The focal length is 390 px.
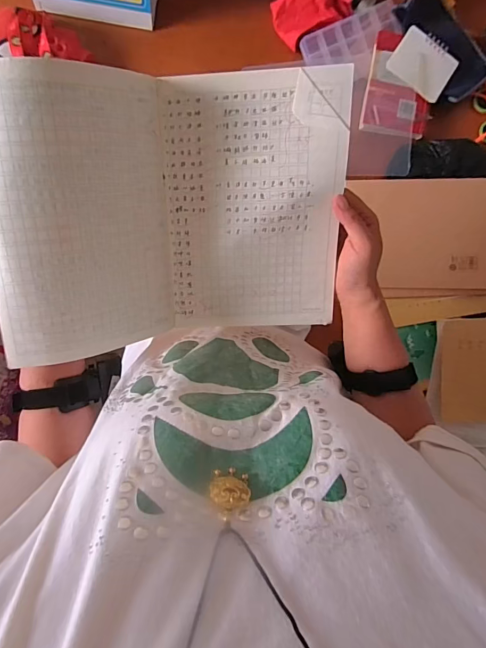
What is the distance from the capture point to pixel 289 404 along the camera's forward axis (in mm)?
288

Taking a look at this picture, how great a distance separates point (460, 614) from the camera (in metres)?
0.19

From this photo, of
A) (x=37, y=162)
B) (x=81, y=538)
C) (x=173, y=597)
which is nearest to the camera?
(x=173, y=597)

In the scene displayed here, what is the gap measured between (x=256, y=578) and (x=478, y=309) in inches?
25.41

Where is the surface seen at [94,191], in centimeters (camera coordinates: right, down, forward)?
(-13.6, -12.0, 33.8)

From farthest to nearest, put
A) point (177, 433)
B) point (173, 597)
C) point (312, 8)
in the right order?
point (312, 8)
point (177, 433)
point (173, 597)

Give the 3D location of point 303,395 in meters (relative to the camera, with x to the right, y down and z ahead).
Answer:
(0.044, 0.053, 0.299)

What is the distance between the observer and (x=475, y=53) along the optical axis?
0.67 m

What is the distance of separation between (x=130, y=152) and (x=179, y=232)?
0.10 metres

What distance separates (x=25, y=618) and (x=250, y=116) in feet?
1.32

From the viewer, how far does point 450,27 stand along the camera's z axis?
26.51 inches

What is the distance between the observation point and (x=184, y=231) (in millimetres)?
412

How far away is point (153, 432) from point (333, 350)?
0.971ft

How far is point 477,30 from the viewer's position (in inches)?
27.89

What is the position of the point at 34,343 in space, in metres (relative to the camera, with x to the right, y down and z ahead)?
(-0.197, 0.018, 0.351)

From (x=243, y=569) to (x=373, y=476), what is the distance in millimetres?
97

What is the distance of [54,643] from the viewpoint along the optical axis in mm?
170

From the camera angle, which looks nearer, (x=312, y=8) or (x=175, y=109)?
(x=175, y=109)

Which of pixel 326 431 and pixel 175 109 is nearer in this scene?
pixel 326 431

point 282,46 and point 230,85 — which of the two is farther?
point 282,46

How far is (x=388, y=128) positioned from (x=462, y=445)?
52.7 cm

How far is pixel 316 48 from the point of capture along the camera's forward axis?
2.163 ft

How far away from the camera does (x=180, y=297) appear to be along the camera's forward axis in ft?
1.44
